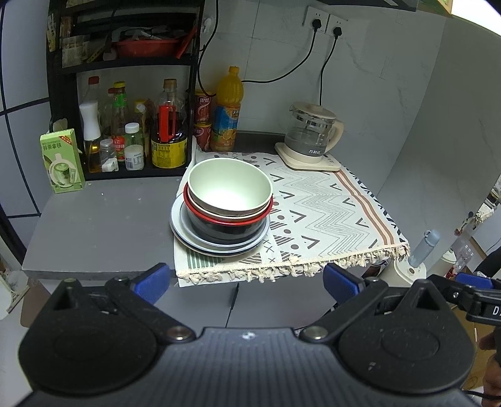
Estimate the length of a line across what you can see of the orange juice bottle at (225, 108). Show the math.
Actual size ~ 7.1 cm
Endpoints: (216, 107), (240, 110)
Size in pixels = sqrt((240 - 216)**2 + (110 - 107)**2) = 24 px
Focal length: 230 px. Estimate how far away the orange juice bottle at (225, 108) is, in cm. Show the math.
Distance = focal length * actual size / size in pixels = 230 * 7.1 / 24 = 68.0 cm
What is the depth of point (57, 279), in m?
0.344
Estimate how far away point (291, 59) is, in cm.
65.6
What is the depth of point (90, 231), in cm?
42.5
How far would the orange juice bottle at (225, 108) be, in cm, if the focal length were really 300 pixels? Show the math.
Distance = focal length * actual size / size in pixels = 300 * 7.1 / 24 = 88.8 cm
